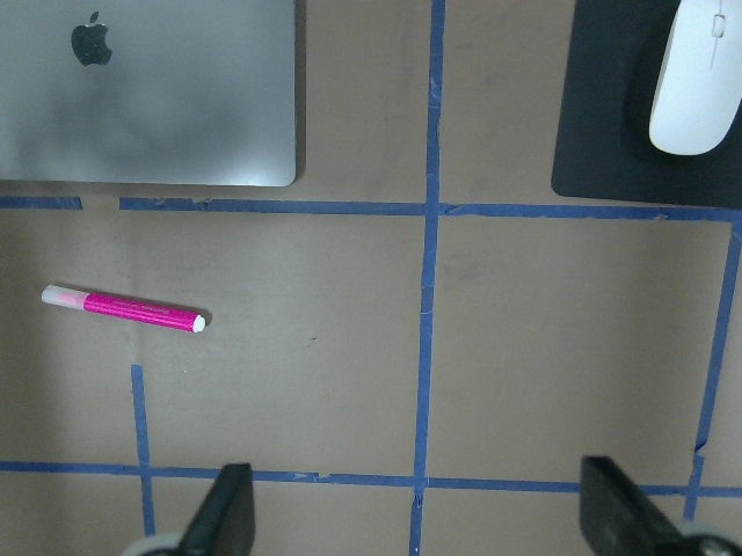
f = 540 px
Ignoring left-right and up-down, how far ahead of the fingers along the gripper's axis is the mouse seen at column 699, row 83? 23.2 centimeters
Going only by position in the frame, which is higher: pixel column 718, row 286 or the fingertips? pixel column 718, row 286
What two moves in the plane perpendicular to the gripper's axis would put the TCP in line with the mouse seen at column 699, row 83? right by 21.7 centimeters / up by 17.5 centimeters
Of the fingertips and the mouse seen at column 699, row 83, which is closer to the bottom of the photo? the fingertips
